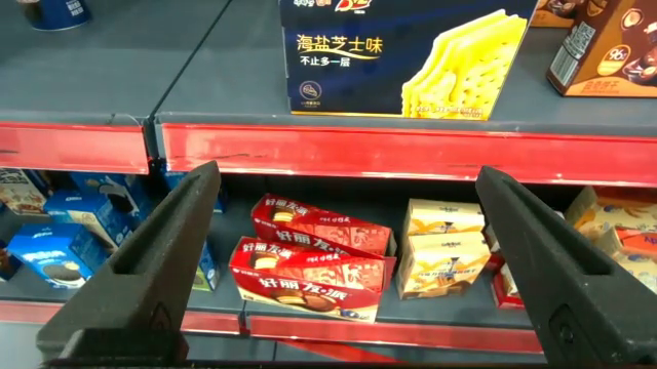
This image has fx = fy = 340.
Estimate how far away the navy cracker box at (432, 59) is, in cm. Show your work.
True size ≈ 15.8 cm
Opposite edges: (286, 59), (512, 59)
Size in the image = 512 - 286 = 226 px
Depth = focal length · true size / size in the image = 340 · 15.8 / 226 = 23.8 cm
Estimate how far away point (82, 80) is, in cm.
32.0
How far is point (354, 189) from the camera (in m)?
0.730
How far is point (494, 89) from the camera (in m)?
0.247
